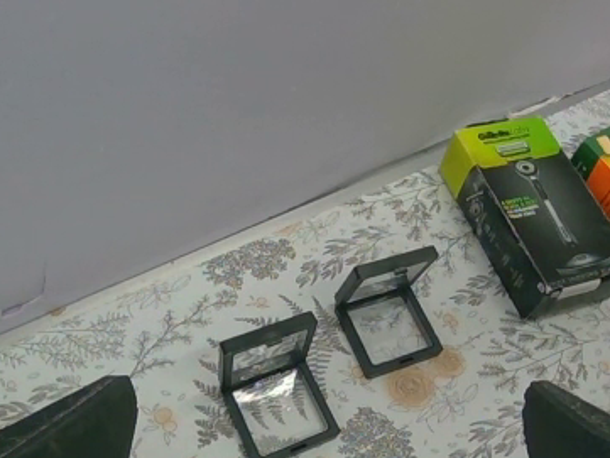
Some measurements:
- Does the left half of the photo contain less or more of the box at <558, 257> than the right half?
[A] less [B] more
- [A]
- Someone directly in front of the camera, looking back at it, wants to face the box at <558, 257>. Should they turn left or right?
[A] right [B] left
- [B]
